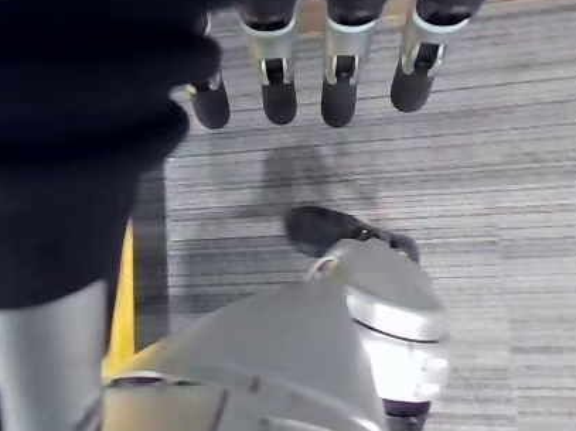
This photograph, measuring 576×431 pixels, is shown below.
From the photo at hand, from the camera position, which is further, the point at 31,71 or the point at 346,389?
the point at 346,389

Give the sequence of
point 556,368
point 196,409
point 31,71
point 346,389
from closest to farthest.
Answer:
1. point 31,71
2. point 196,409
3. point 346,389
4. point 556,368

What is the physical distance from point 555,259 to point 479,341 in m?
0.143

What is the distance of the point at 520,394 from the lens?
0.591m

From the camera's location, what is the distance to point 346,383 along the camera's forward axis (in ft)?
0.757

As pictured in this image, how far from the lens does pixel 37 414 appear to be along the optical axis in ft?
0.224

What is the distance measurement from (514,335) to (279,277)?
12.24 inches

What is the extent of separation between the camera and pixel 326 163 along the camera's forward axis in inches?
24.82

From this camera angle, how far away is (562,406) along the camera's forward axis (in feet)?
1.918

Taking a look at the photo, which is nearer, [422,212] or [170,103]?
[170,103]

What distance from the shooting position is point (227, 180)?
0.649 meters

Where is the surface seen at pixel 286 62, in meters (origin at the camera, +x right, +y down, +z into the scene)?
(-0.001, -0.068, 0.196)

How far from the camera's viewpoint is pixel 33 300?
60 mm

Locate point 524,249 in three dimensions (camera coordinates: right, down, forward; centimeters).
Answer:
(30.6, 4.3, 60.1)

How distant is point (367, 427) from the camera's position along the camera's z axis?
212 millimetres

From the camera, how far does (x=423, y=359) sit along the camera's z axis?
335mm

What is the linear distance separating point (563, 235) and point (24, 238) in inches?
26.17

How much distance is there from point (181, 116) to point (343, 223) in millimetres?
563

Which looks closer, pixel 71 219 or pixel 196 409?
pixel 71 219

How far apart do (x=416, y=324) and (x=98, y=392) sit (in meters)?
0.288

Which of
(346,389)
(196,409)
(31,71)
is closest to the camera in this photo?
(31,71)

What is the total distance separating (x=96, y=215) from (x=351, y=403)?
19.0cm

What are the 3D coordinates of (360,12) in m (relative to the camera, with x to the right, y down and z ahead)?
(0.020, -0.056, 0.122)
